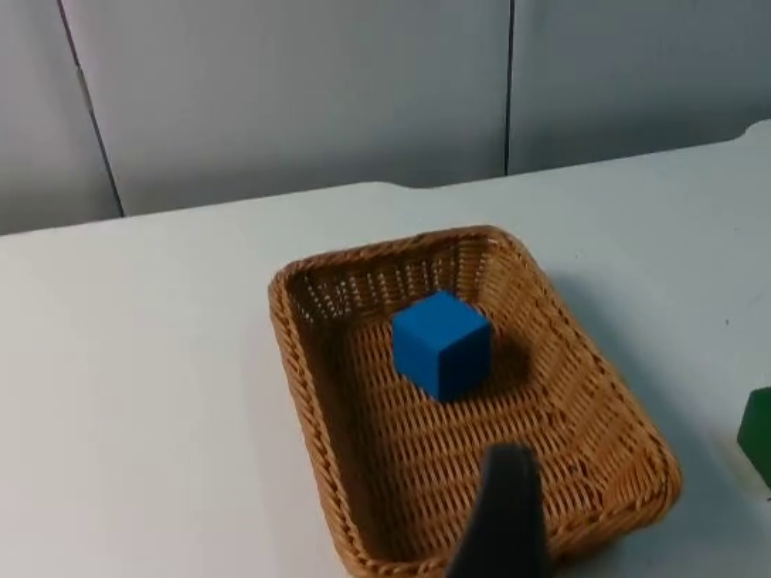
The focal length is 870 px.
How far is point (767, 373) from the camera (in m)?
0.65
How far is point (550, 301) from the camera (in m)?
0.62
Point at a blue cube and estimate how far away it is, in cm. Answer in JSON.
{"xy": [441, 336], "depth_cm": 59.4}
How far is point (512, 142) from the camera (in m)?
0.94
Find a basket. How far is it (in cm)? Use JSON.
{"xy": [397, 454], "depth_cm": 58.2}
